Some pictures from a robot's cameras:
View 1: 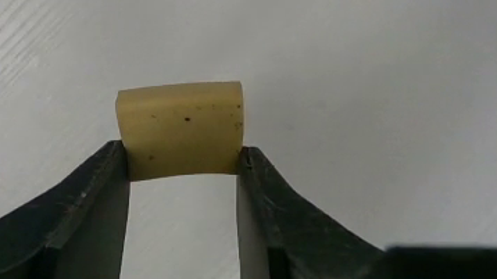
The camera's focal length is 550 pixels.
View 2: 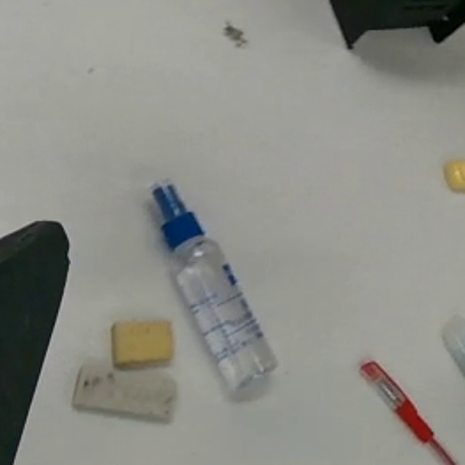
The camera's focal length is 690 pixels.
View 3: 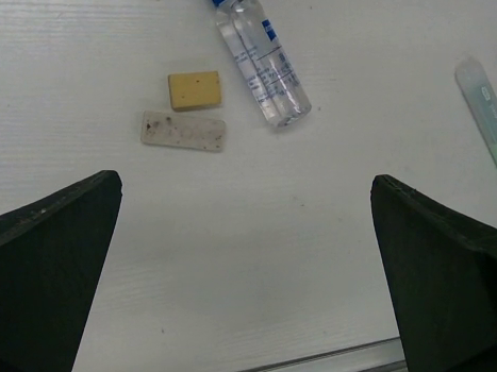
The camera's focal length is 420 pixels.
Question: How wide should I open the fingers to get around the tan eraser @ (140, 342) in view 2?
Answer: Roughly 3.4 centimeters.

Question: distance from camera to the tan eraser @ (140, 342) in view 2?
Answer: 38.6 centimeters from the camera.

